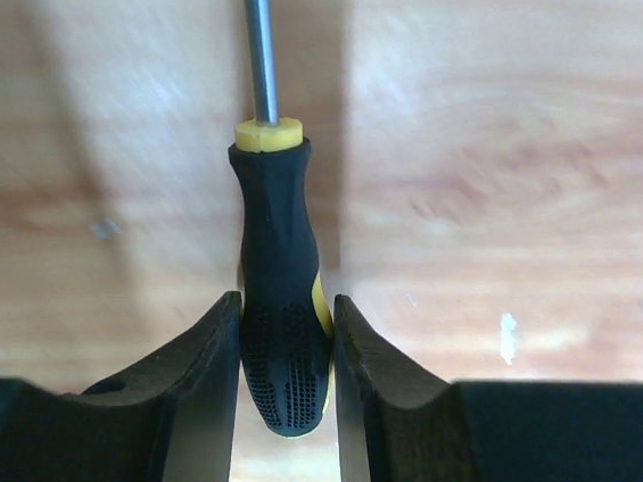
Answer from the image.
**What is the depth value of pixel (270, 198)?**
11.1 cm

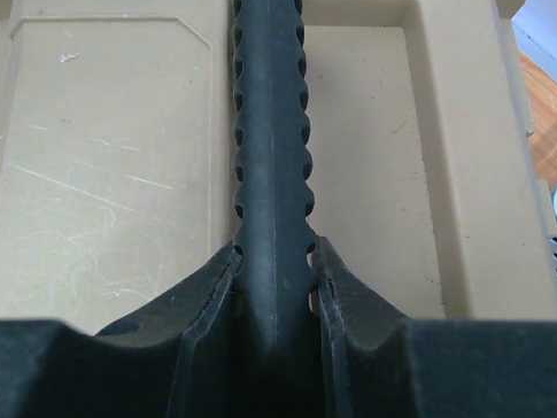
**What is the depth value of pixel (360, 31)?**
18.6 cm

